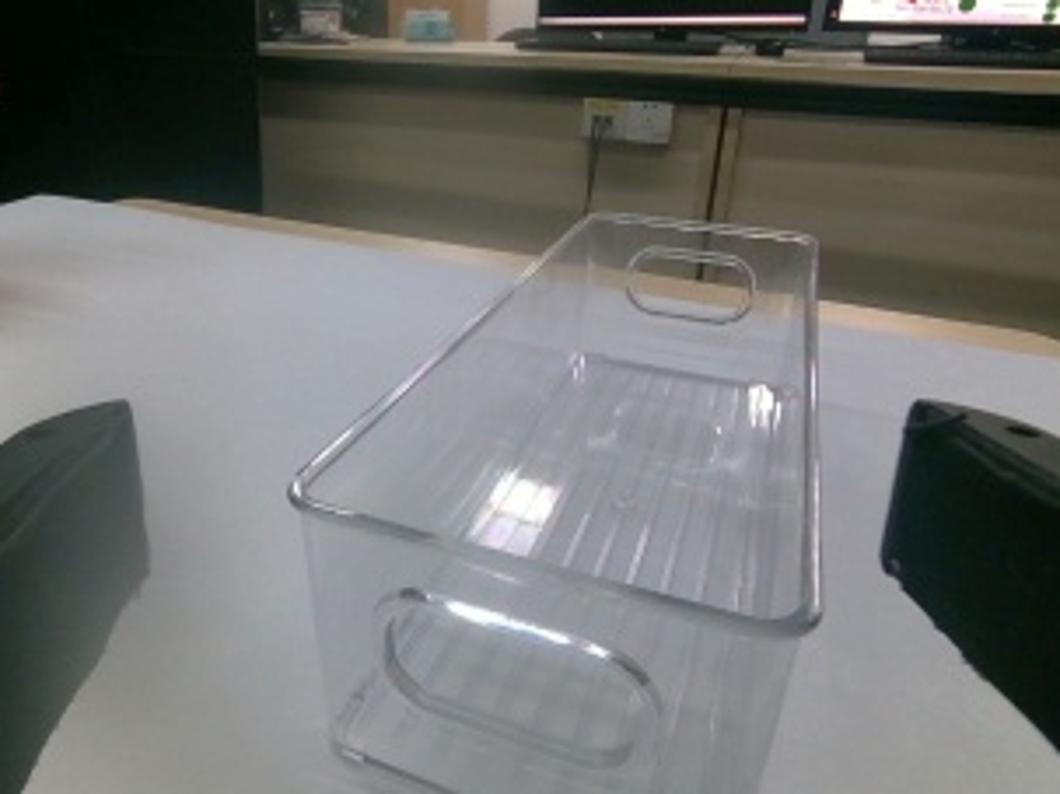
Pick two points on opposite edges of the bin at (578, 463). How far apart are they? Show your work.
Actual size ≈ 10.1 cm
Edge pixels: (292, 503), (816, 503)
Apparent size = 816 - 292 = 524 px
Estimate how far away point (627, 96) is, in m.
1.125
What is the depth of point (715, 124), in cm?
143.8
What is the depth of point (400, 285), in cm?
48.2
